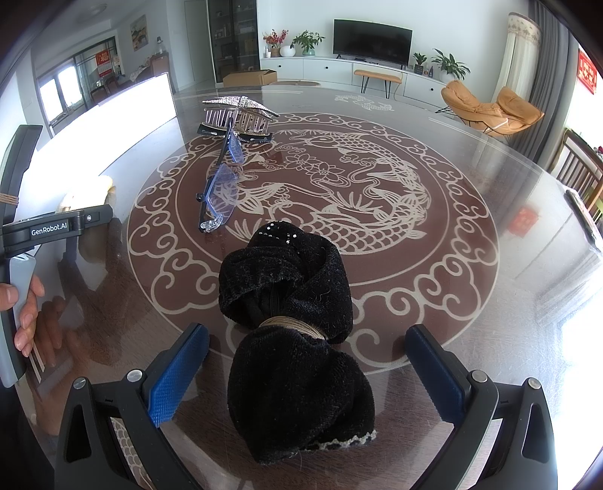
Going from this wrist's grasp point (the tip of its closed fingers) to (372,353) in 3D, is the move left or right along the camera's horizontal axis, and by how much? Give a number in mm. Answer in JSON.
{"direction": "right", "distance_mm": 33}

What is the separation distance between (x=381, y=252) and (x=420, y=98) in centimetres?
272.3

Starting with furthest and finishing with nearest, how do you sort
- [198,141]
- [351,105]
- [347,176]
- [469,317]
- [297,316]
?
[351,105] → [198,141] → [347,176] → [469,317] → [297,316]

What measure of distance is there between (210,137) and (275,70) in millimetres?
2935

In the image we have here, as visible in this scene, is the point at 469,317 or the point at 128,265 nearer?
the point at 469,317

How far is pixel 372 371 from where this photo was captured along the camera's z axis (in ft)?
0.34

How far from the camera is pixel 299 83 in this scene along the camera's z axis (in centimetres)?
212.2

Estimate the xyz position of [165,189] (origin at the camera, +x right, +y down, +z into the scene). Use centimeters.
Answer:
(-13.9, -6.9, 19.2)

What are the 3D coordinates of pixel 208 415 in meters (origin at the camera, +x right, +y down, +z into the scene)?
(-0.047, 0.077, 0.088)

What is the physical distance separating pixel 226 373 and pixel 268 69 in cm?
325.3

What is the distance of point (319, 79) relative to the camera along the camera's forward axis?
2.13m

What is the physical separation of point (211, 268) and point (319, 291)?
0.254 feet

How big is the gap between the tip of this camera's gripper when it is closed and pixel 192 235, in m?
0.10

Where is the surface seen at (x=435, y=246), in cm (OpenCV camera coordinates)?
(9.4, -0.9, 14.9)

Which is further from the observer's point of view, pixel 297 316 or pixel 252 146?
pixel 252 146

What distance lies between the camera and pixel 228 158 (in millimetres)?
218

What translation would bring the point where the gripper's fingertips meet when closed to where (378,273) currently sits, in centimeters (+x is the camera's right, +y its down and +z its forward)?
(4.3, -2.7, 0.8)

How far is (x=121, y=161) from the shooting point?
0.25 m

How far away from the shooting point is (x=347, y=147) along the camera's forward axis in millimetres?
230

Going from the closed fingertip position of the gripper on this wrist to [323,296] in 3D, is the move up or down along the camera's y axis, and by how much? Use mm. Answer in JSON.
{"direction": "up", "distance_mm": 21}

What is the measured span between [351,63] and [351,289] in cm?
279.9

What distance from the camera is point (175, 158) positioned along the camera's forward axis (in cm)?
23.1

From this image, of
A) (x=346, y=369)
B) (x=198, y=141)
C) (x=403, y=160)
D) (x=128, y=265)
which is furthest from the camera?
(x=198, y=141)

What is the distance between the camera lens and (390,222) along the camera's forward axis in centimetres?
16.2

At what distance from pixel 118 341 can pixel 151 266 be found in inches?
2.32

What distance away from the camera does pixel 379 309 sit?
0.12m

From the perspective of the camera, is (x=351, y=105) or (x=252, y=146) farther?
(x=351, y=105)
